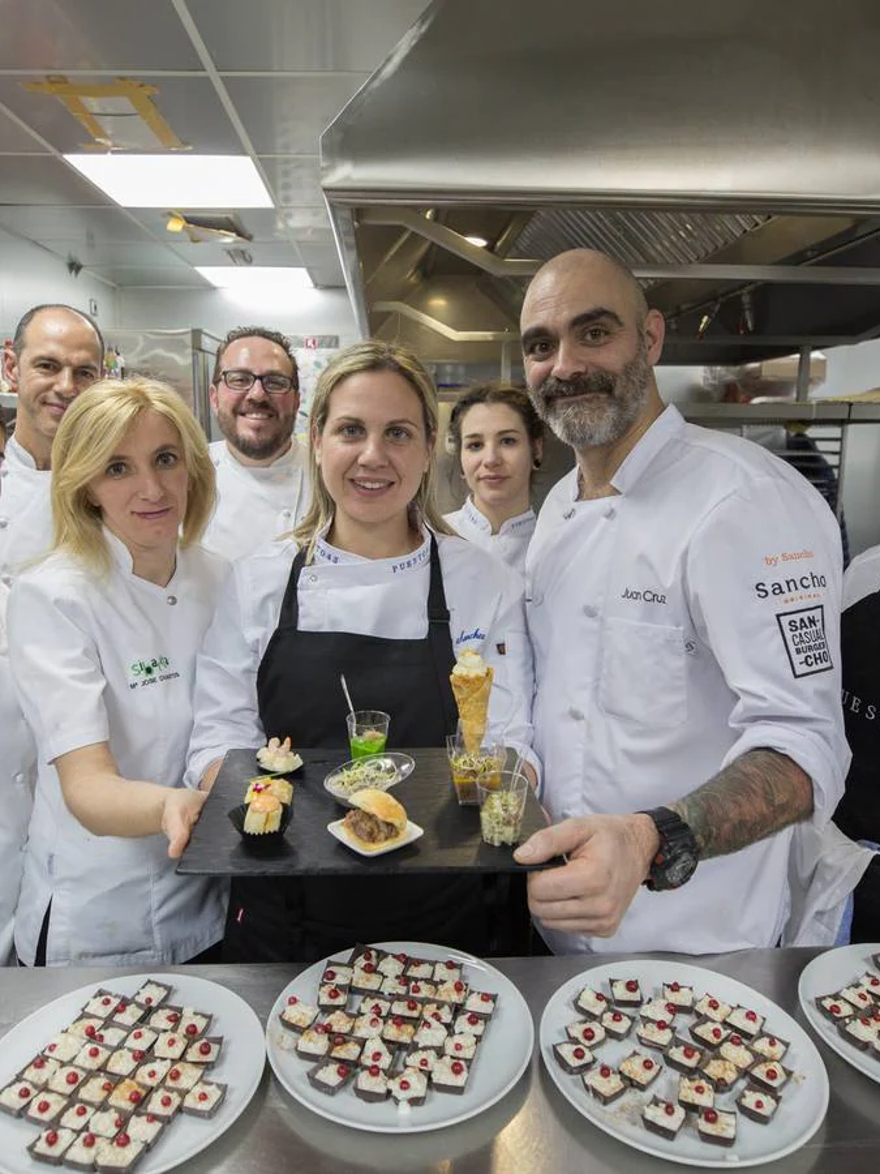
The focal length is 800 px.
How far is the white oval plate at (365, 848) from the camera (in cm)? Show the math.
Opposite edges: (327, 831), (424, 833)
Real size ≈ 15.2 cm
Size in pixels = √((424 − 327)² + (833 − 831)²) = 97 px
Depth = focal length × real size ÷ size in pixels = 800 × 15.2 ÷ 97 = 125.4 cm
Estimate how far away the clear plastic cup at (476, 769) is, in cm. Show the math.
Opposite edges: (458, 732), (458, 804)
Real size ≈ 12.5 cm
Size in pixels = 804 − 732 = 72 px
Depth = focal length × real size ÷ size in pixels = 800 × 12.5 ÷ 72 = 138.9 cm
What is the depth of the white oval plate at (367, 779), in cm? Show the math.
Opposite edges: (325, 790), (414, 761)
Real size ≈ 17.2 cm
Size in pixels = √((414 − 325)² + (790 − 761)²) = 94 px
Depth = focal length × real size ÷ size in pixels = 800 × 17.2 ÷ 94 = 146.4 cm
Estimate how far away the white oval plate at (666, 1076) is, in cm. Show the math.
Opposite edges: (541, 1014), (828, 1109)
Real size ≈ 40.7 cm
Size in pixels = √((828 − 541)² + (1109 − 1014)²) = 302 px
Depth = focal length × real size ÷ size in pixels = 800 × 40.7 ÷ 302 = 107.8 cm
